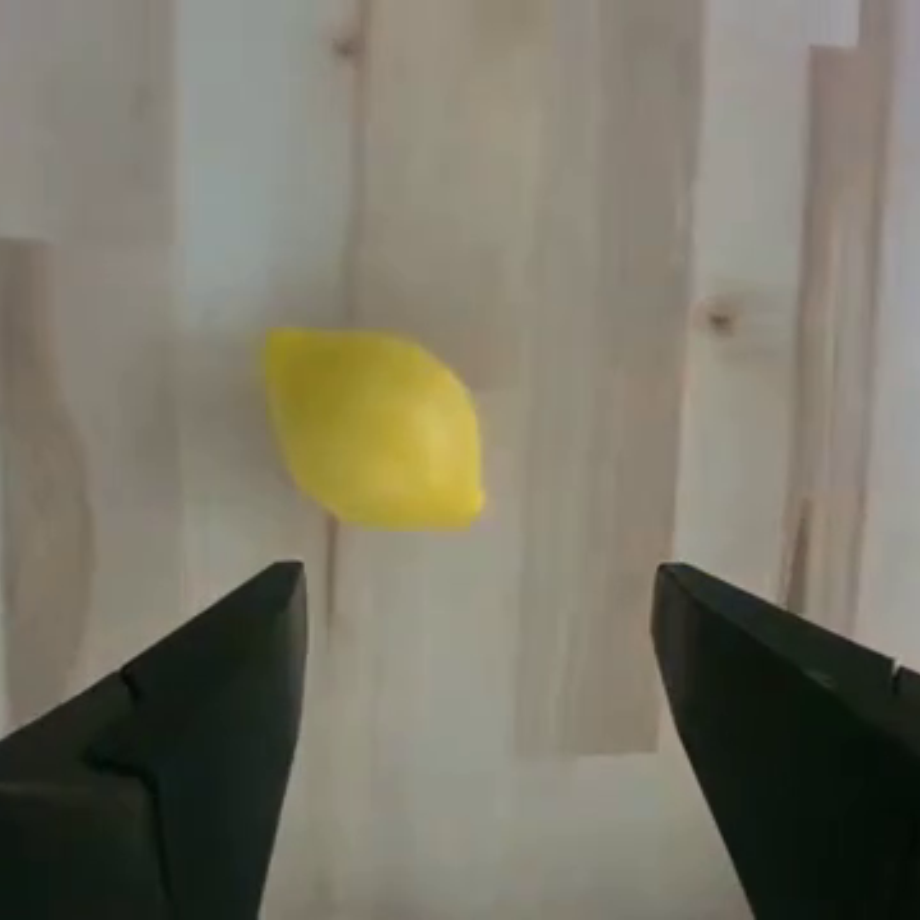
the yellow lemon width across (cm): 5
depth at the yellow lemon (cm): 18
